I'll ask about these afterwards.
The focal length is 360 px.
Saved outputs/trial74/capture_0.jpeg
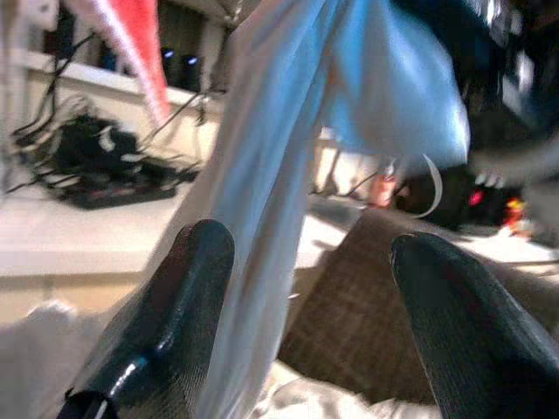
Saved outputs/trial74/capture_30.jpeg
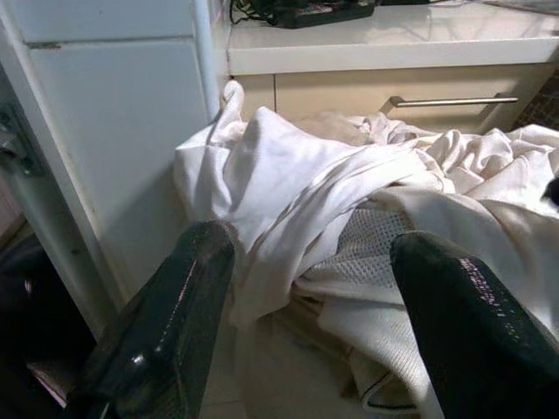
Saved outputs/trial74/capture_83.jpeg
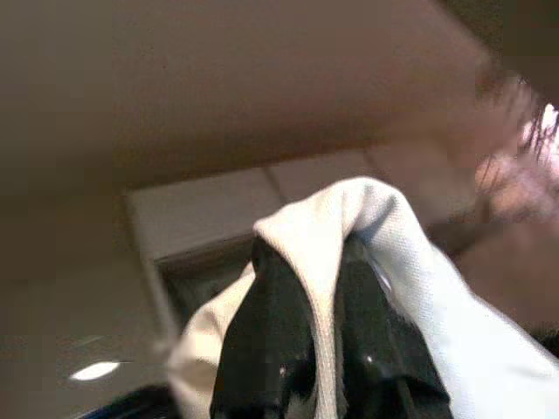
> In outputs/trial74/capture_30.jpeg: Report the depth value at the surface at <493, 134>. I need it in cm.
About 29.8 cm.
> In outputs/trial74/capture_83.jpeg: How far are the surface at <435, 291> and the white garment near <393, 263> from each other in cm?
About 1.2 cm.
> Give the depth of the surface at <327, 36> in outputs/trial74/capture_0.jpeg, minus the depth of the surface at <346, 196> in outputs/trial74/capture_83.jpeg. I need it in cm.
3.5 cm.
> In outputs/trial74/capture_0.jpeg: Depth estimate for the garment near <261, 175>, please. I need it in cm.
About 13.3 cm.
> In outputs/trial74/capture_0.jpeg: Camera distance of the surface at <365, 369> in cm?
About 55.6 cm.
